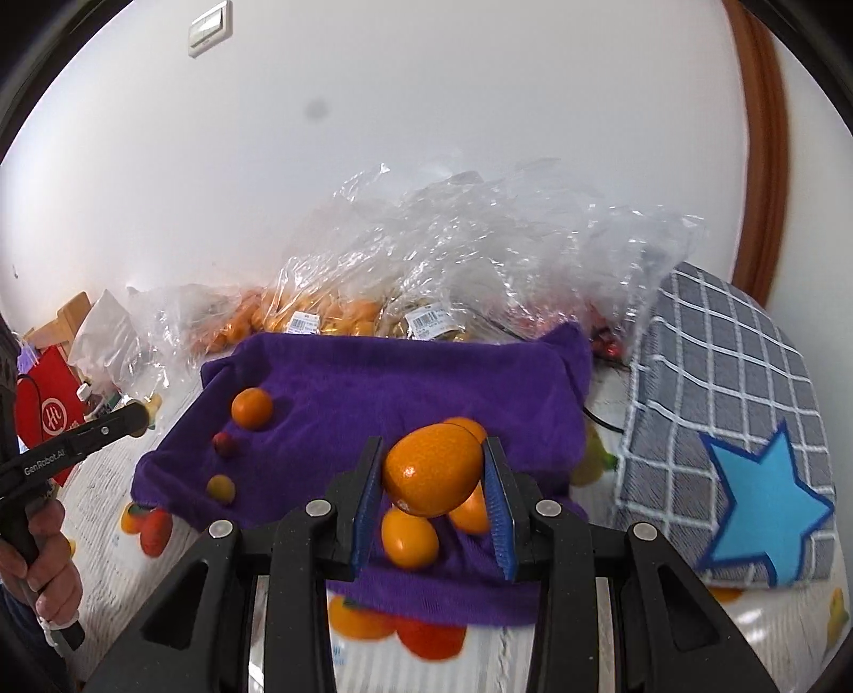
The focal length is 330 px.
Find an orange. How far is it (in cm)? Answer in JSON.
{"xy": [431, 472], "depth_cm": 9.8}
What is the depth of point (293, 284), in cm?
39.6
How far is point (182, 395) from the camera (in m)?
0.326
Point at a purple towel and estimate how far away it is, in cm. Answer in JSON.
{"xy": [339, 391], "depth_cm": 30.7}
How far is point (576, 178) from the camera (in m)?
0.337
